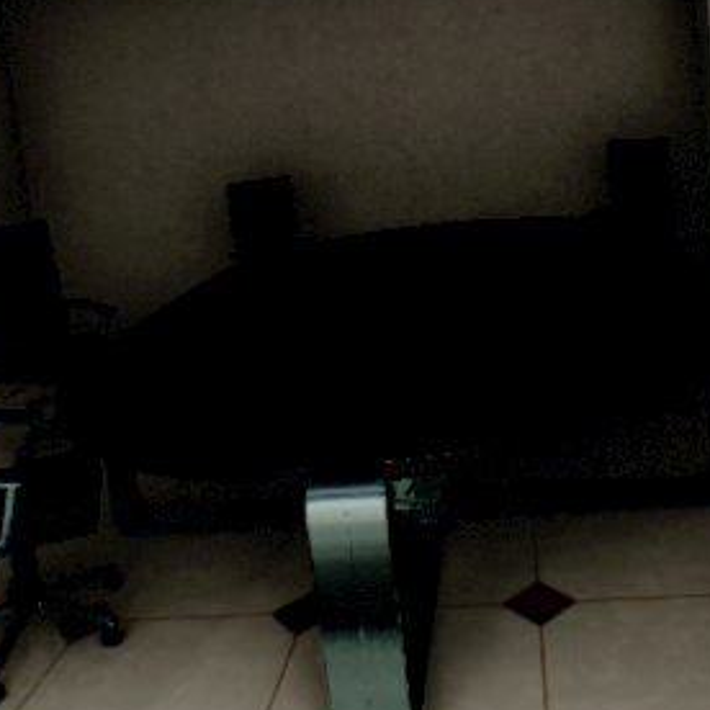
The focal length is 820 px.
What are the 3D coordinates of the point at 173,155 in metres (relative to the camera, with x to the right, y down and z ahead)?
(-1.45, -1.65, 6.56)

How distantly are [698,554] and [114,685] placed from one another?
6.12ft

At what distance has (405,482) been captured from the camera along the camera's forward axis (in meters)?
3.33

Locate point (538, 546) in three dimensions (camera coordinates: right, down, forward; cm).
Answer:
(66, 63, 308)

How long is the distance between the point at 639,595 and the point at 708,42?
4104mm

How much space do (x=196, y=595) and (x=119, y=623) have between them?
25 cm

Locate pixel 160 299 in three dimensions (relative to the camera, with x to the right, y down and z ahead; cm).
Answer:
(-157, -53, 696)

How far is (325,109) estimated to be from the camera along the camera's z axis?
20.4ft

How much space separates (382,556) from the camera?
215cm

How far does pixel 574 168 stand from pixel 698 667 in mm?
4322

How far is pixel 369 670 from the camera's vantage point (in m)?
2.25

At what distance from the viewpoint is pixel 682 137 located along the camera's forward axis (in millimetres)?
5804

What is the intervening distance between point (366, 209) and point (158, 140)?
1.78 meters

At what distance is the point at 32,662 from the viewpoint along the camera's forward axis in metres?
2.93

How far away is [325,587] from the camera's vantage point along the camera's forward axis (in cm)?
221

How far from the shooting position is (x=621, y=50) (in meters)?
5.68

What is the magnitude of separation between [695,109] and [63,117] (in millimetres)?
4996

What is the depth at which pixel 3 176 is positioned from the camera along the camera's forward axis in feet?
21.5
